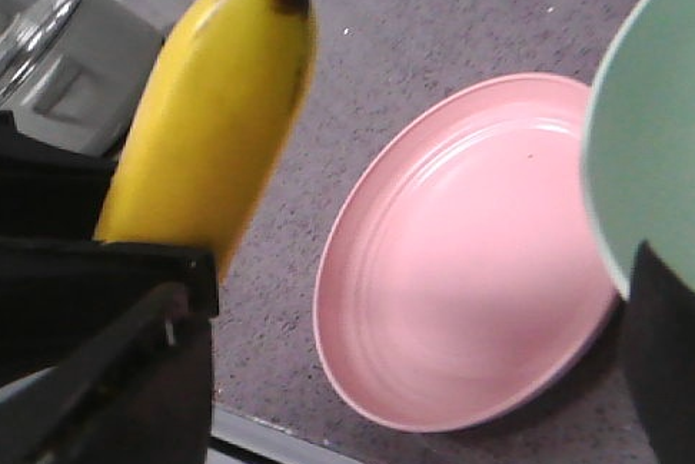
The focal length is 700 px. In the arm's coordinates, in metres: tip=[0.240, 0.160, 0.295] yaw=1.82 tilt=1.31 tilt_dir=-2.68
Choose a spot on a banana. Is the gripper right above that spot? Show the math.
Banana: at (228, 83)
Where the gripper would land: below the image
Offset right in the image ≈ -0.030 m
Offset up in the image ≈ 0.064 m
Image right, in the arm's axes = (cos(yaw), sin(yaw)) = (cos(1.82), sin(1.82)) = (-0.247, 0.969)
Image up, in the arm's axes = (-sin(yaw), cos(yaw)) = (-0.969, -0.247)
Move = offset right · image right + offset up · image up = -0.030 · (-0.247, 0.969) + 0.064 · (-0.969, -0.247) = (-0.055, -0.045) m
Target = tip + move = (0.240, 0.160) + (-0.055, -0.045) = (0.185, 0.115) m
Length of the move = √((-0.055)² + (-0.045)²) = 0.071 m
Lined up (within 0.02 m)? 0.071 ≥ 0.02, so no
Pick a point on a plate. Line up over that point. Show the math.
Plate: at (464, 287)
Where the gripper would land: below the image
Offset right in the image ≈ -0.102 m
Offset up in the image ≈ 0.159 m
Image right, in the arm's axes = (cos(yaw), sin(yaw)) = (cos(1.82), sin(1.82)) = (-0.247, 0.969)
Image up, in the arm's axes = (-sin(yaw), cos(yaw)) = (-0.969, -0.247)
Move = offset right · image right + offset up · image up = -0.102 · (-0.247, 0.969) + 0.159 · (-0.969, -0.247) = (-0.129, -0.138) m
Target = tip + move = (0.240, 0.160) + (-0.129, -0.138) = (0.111, 0.022) m
Length of the move = √((-0.129)² + (-0.138)²) = 0.189 m
Lined up before the move (within 0.02 m)? 0.189 ≥ 0.02, so no
